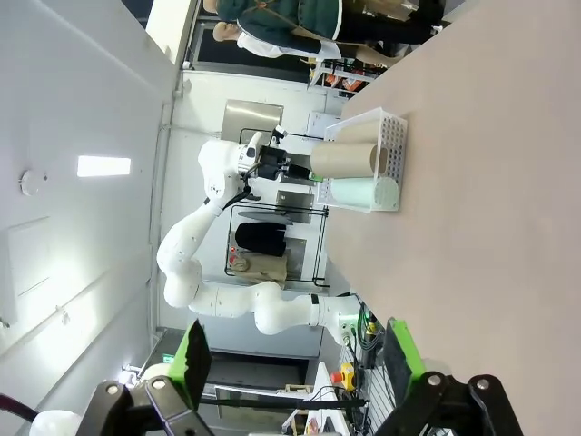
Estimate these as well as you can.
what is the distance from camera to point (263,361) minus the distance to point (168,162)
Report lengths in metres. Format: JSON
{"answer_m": 1.26}
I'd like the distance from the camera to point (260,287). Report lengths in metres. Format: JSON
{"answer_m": 1.18}
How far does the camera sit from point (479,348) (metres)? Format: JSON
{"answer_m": 0.35}
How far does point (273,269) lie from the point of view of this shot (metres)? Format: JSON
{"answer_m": 4.28}
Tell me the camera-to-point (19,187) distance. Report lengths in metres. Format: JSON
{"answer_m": 1.41}
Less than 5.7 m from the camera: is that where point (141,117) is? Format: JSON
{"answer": true}
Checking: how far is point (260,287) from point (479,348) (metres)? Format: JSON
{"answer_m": 0.90}
